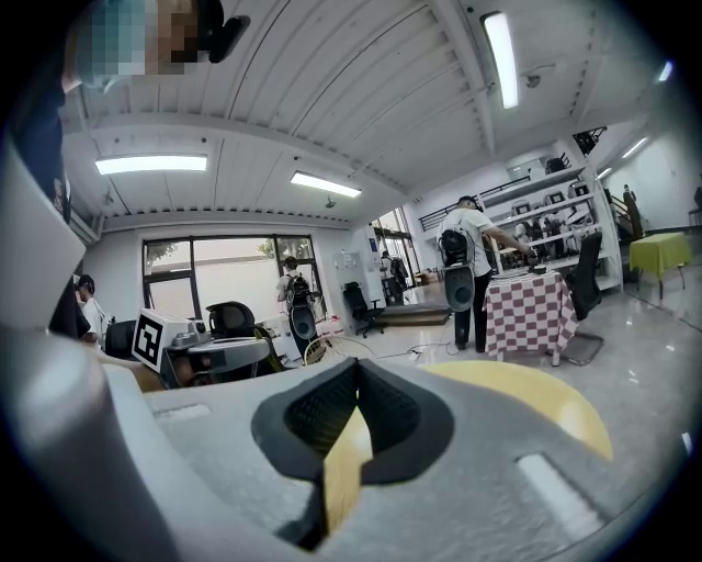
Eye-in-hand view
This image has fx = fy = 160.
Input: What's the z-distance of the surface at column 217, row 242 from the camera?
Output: 2.83 m
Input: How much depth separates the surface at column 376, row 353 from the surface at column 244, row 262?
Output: 0.78 m
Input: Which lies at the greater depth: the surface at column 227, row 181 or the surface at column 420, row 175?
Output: the surface at column 420, row 175
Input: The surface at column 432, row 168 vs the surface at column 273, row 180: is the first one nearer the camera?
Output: no
